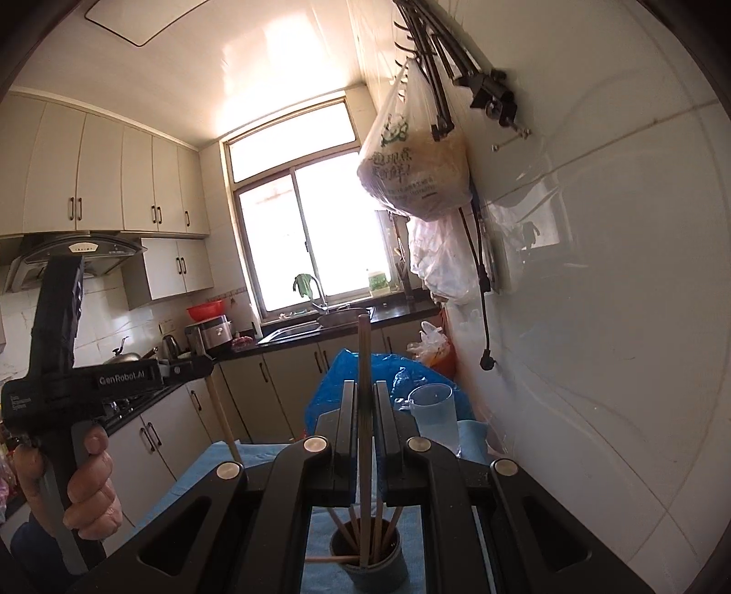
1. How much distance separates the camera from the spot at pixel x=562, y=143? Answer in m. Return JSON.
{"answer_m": 0.183}
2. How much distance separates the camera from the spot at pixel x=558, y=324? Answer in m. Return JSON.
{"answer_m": 0.308}
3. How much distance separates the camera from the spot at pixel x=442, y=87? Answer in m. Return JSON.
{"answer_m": 0.391}
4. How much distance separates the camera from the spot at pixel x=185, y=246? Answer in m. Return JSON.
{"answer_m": 1.816}
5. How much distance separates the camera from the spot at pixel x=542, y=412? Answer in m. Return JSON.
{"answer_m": 0.385}
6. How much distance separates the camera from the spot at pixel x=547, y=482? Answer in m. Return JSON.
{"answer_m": 0.350}
